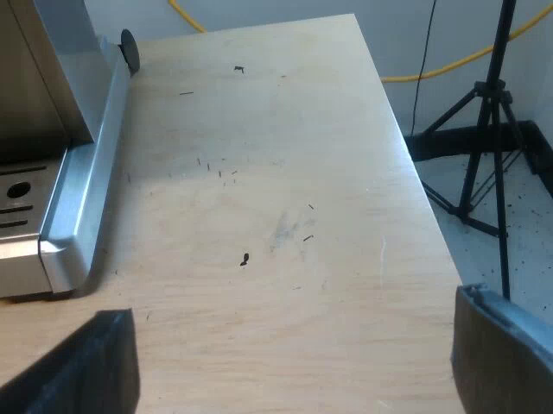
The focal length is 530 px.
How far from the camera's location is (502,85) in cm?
117.7

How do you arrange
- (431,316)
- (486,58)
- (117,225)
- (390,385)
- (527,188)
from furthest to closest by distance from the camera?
(527,188)
(486,58)
(117,225)
(431,316)
(390,385)

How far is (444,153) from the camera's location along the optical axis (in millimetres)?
1630

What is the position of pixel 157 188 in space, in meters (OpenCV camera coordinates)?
(-0.120, -0.027, 0.501)

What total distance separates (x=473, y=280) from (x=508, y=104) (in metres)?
0.434

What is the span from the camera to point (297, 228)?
0.450 metres

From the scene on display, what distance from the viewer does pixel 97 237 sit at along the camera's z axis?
429 millimetres

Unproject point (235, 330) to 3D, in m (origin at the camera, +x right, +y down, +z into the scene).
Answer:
(-0.036, 0.083, 0.384)

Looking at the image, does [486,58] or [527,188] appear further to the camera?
[527,188]

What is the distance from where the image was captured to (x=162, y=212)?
477mm

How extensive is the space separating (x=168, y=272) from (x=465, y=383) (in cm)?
34.8

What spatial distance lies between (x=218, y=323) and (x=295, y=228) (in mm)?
108

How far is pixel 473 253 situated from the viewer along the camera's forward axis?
1386 millimetres

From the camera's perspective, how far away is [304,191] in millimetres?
480

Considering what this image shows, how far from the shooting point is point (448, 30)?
4.150 feet

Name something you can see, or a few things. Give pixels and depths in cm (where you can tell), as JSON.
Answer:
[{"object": "yellow cable", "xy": [451, 66]}, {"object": "black tripod", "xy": [496, 129], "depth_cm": 124.0}]

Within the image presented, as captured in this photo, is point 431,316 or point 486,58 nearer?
point 431,316

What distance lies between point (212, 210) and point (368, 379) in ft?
0.679
